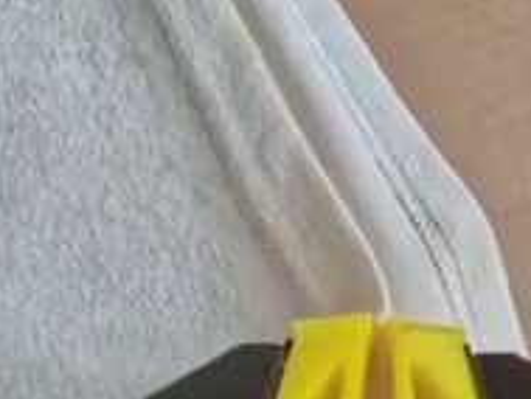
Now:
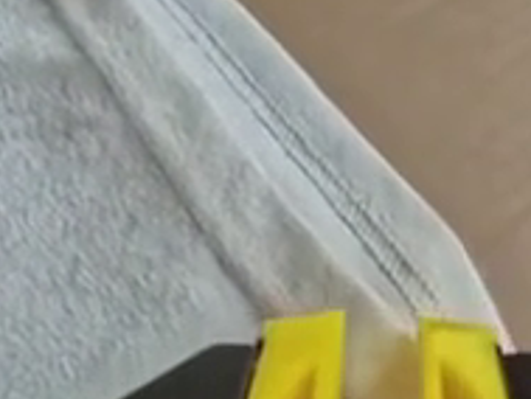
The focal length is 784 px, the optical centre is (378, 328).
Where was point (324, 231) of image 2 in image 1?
[350, 186]
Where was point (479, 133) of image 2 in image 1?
[515, 113]
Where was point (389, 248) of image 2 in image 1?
[419, 202]
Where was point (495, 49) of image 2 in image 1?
out of view
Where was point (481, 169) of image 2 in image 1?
[513, 147]
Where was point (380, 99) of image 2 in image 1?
[430, 66]
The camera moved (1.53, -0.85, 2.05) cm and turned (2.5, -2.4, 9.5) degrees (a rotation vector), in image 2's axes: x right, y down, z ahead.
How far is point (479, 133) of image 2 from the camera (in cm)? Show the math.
Same point in image 1: (515, 113)
Lens distortion: too large to triangulate
Depth ≈ 26.6 cm
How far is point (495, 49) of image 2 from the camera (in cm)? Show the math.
Same point in image 1: out of view, so can't triangulate
Depth ≈ 28.3 cm
